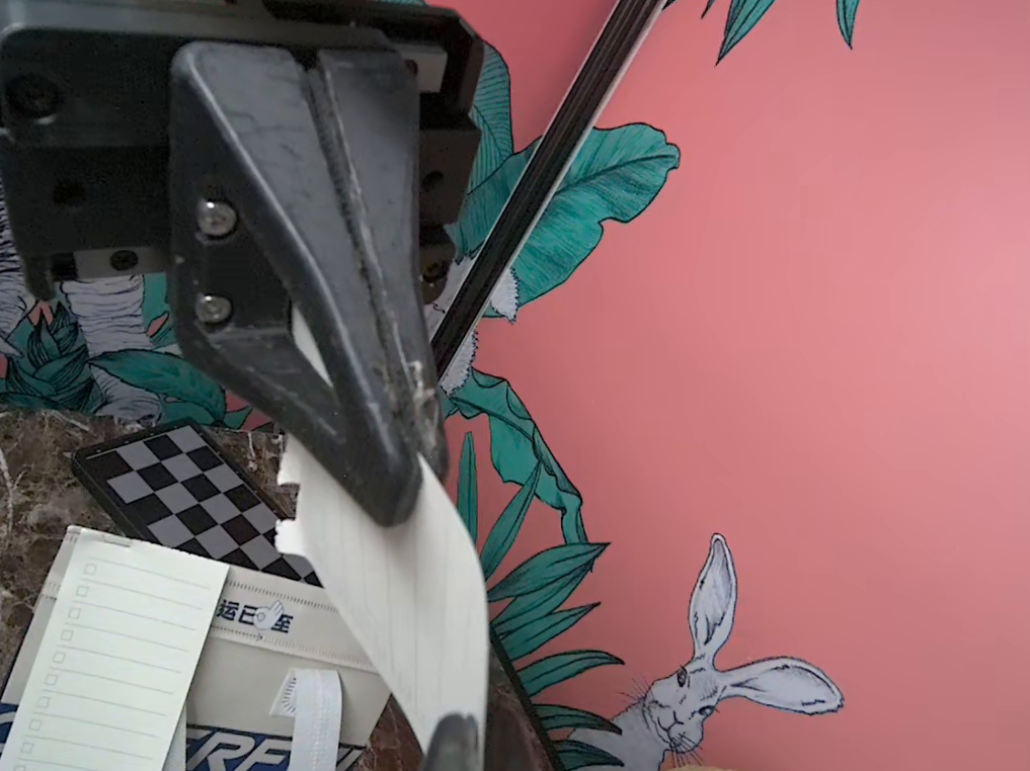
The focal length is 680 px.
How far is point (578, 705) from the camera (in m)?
0.755
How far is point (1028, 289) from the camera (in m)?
0.530
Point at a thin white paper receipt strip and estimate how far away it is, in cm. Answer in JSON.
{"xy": [101, 707], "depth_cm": 32.6}
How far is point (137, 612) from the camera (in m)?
0.330
